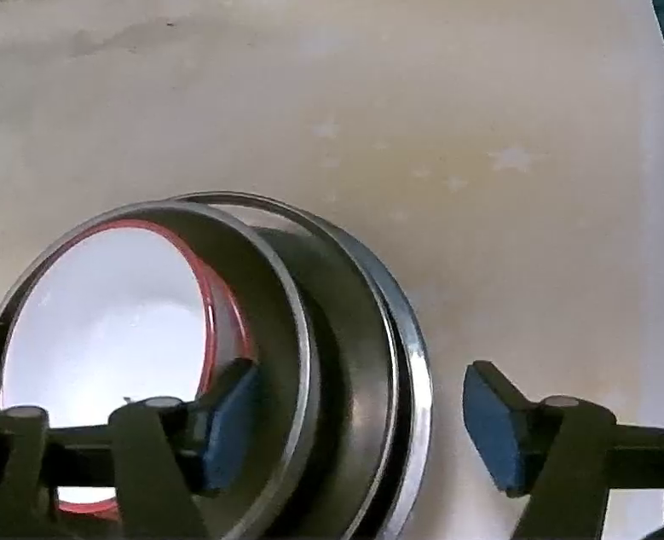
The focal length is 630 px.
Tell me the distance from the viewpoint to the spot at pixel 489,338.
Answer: The camera is 0.199m from the spot at pixel 489,338.
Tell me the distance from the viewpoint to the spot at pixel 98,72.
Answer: The camera is 0.348m from the spot at pixel 98,72.
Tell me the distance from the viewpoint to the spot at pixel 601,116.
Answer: The camera is 0.223m from the spot at pixel 601,116.
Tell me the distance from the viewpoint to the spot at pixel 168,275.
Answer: The camera is 0.172m from the spot at pixel 168,275.
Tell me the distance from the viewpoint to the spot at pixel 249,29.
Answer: The camera is 0.323m from the spot at pixel 249,29.
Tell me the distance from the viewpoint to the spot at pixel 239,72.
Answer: The camera is 0.307m from the spot at pixel 239,72.
